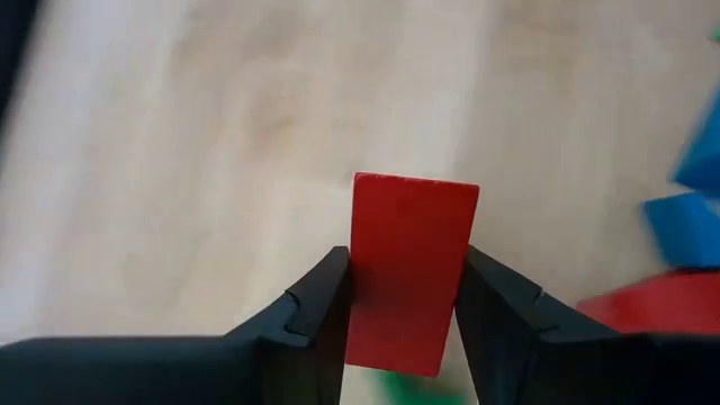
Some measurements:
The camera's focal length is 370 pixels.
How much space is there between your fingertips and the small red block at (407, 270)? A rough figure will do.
2 centimeters
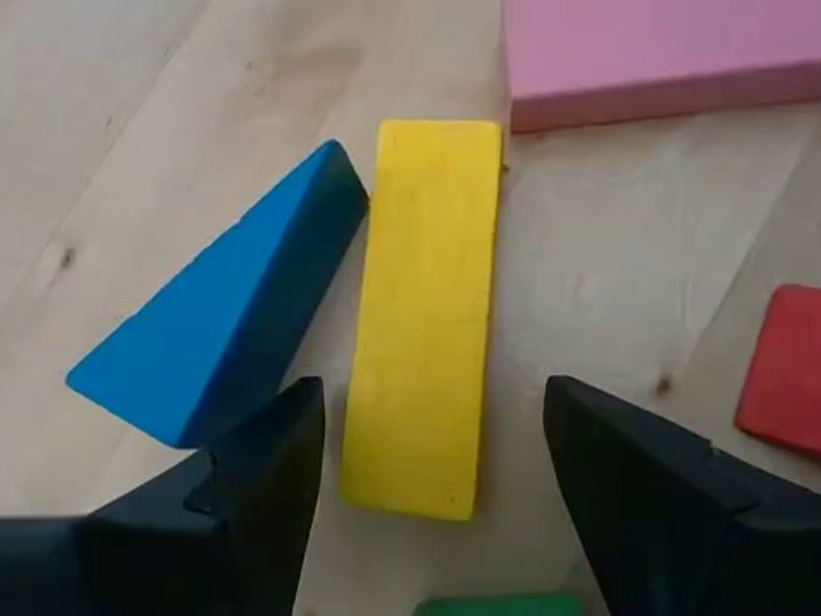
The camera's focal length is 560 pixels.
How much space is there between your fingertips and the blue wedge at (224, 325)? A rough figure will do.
4 centimeters
